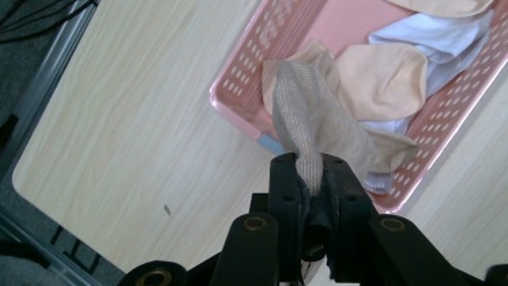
How should the pink basket at (289, 22) be displaced, using the camera's left/right, up/down and forward/back directions, so that it sits where the beige cloth at (382, 70) is?
A: 9.7 centimetres to the right, 6.4 centimetres up, 2.9 centimetres back
B: 9.7 centimetres to the left, 6.4 centimetres down, 2.9 centimetres back
C: 9.7 centimetres to the right, 6.4 centimetres down, 2.9 centimetres back
D: 9.7 centimetres to the left, 6.4 centimetres up, 2.9 centimetres back
C
Is the beige cloth at (382, 70) thinner than 6 centimetres across?
A: No
B: Yes
A
